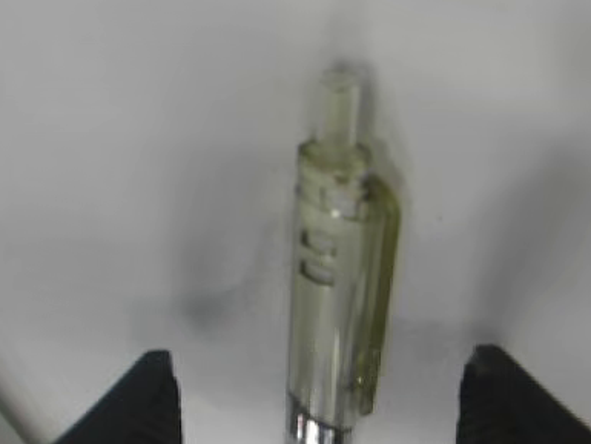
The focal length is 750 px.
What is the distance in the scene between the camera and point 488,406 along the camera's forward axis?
0.100 metres

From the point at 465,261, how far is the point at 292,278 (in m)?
0.028

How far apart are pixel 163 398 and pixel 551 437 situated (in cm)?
5.2

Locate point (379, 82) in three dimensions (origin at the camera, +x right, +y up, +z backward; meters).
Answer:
(0.012, 0.020, -0.107)

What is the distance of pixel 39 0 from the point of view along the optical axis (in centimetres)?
10.8

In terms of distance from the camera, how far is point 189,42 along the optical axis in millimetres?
108

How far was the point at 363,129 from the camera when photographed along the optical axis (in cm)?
11.0

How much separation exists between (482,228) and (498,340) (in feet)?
0.069

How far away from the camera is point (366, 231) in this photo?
0.359 feet

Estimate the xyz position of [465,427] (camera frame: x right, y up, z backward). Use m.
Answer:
(0.026, -0.031, -0.113)

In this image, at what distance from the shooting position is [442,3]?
0.101 meters

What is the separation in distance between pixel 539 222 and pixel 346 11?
0.142 feet

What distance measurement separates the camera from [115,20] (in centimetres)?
10.7

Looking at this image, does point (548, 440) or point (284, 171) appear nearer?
point (548, 440)

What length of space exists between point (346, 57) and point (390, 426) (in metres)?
0.068

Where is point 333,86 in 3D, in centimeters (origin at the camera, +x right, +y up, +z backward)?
(0.5, 1.9, -10.5)

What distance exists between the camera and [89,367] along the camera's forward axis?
137mm

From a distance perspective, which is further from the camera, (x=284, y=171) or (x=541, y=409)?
(x=284, y=171)

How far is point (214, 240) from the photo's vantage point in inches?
4.81

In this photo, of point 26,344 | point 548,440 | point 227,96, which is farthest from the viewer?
point 26,344

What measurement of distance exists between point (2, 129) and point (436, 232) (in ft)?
0.225

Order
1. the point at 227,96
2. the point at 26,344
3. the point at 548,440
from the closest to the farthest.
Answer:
the point at 548,440 < the point at 227,96 < the point at 26,344

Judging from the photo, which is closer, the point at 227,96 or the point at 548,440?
the point at 548,440
